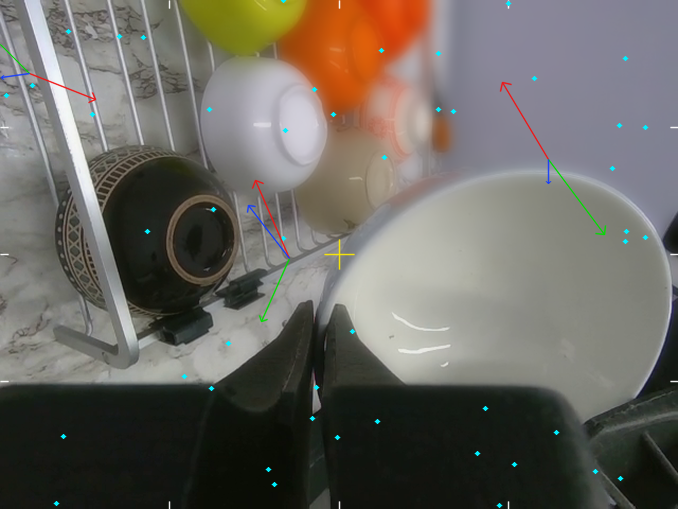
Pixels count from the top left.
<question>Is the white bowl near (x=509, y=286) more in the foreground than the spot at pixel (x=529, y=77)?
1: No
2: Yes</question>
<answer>2</answer>
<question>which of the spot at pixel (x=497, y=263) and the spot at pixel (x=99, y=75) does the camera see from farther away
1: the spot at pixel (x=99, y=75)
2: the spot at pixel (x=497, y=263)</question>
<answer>1</answer>
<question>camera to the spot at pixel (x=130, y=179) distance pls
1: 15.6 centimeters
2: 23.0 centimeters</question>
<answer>2</answer>
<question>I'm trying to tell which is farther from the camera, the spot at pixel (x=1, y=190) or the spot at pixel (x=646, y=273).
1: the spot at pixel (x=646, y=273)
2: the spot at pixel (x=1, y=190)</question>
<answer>2</answer>
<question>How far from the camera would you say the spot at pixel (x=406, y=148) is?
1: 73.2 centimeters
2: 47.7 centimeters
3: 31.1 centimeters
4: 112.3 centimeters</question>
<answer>2</answer>
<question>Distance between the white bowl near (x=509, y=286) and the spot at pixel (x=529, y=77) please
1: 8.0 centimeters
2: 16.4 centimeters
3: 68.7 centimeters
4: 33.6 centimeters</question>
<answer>3</answer>
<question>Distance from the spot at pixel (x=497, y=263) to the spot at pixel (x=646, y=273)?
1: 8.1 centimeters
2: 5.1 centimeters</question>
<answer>2</answer>
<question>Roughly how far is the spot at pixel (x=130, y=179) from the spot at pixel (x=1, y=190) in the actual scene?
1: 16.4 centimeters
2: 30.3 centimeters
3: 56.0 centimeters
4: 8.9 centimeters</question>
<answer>4</answer>
